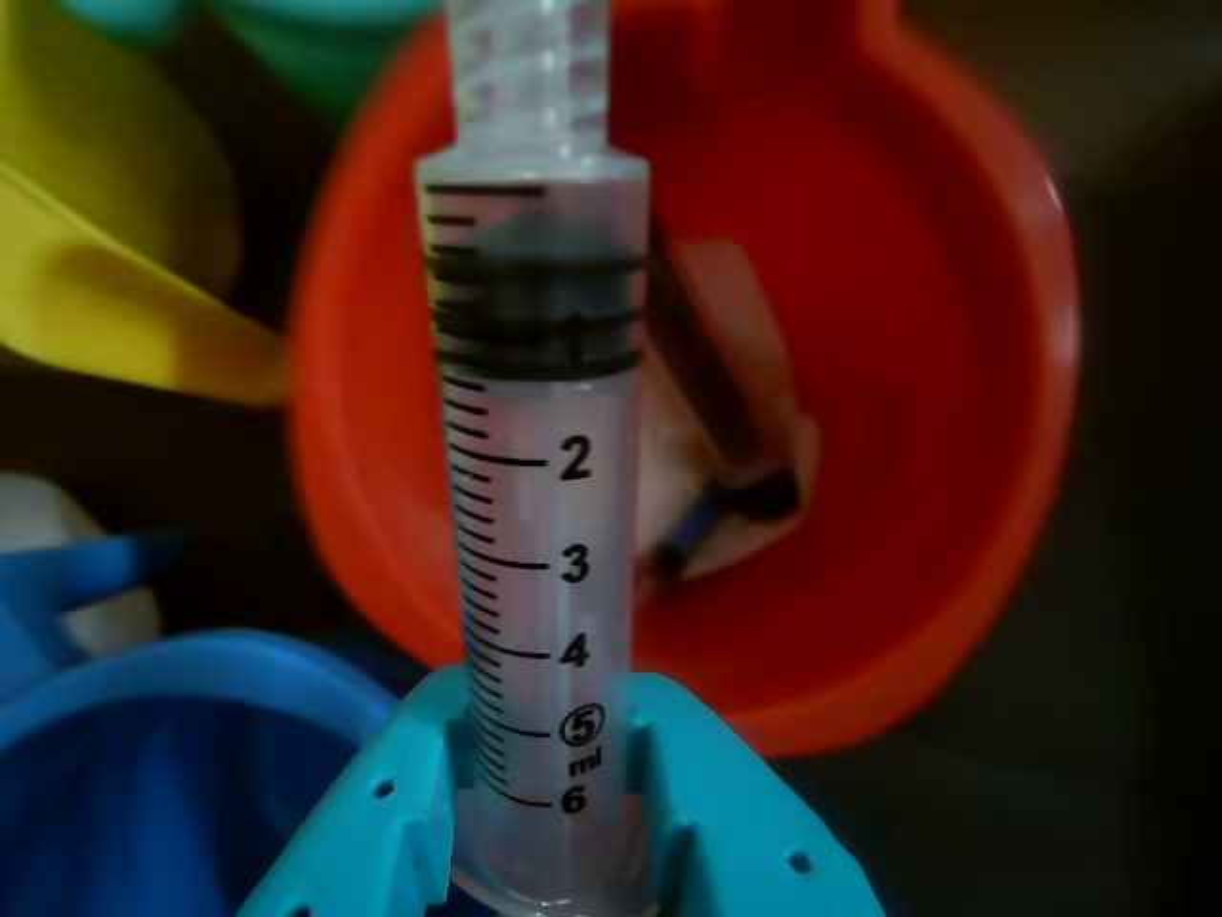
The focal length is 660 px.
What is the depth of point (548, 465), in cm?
8.2
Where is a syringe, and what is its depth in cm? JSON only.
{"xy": [531, 211], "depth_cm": 7.1}
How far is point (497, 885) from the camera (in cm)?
11.3
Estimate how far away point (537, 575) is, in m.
0.088
